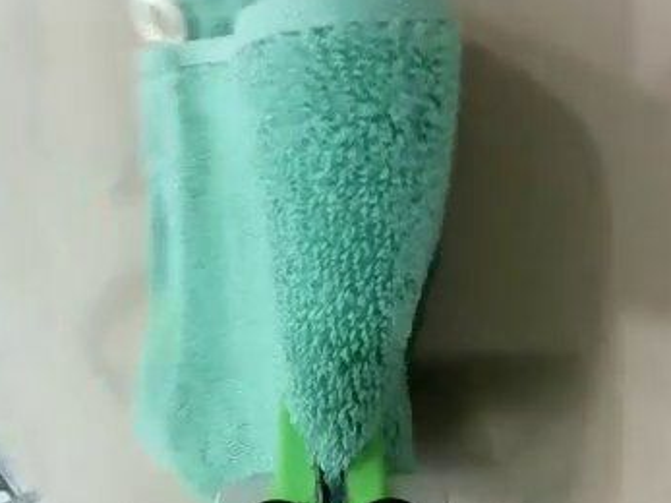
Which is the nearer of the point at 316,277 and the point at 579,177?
the point at 316,277

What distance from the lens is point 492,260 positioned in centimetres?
18.8

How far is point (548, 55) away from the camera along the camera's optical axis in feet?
0.52

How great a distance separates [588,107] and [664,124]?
19 mm

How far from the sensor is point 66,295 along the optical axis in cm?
42.2

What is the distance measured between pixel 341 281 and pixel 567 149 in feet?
0.24

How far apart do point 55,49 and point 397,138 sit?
0.966 feet

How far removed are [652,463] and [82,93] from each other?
0.30 m

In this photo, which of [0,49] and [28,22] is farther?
[0,49]

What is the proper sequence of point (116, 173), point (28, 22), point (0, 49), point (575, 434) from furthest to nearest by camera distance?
point (0, 49) > point (28, 22) > point (116, 173) > point (575, 434)

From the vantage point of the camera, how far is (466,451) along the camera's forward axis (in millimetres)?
213

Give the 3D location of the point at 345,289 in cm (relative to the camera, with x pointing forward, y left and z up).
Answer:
(12.8, -0.2, -0.7)

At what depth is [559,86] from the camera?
16.0 cm

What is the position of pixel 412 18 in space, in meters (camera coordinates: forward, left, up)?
(0.121, -0.014, 0.041)

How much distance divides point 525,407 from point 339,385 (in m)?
0.09

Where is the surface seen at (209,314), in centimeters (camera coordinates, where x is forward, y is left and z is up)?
(20.9, 3.8, -1.9)

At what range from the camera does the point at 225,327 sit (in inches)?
8.20

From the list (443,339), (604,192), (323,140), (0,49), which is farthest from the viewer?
(0,49)

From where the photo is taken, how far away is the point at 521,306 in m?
0.19

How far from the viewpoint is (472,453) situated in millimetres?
211

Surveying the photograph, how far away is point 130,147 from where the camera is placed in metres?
0.31

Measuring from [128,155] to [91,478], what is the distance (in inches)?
11.23
